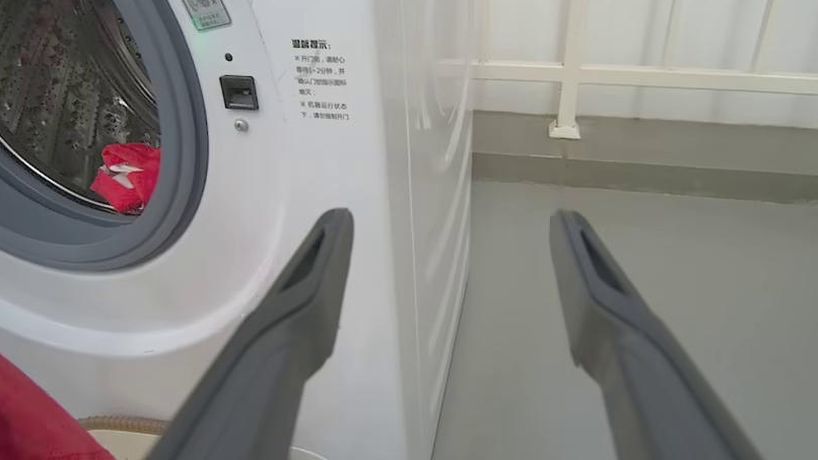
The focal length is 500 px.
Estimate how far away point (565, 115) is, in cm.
119.6
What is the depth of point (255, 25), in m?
0.27
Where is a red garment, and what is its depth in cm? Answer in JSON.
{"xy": [132, 159], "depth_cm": 46.3}
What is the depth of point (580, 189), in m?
1.14
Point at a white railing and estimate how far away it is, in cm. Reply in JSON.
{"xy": [569, 73], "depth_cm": 116.0}
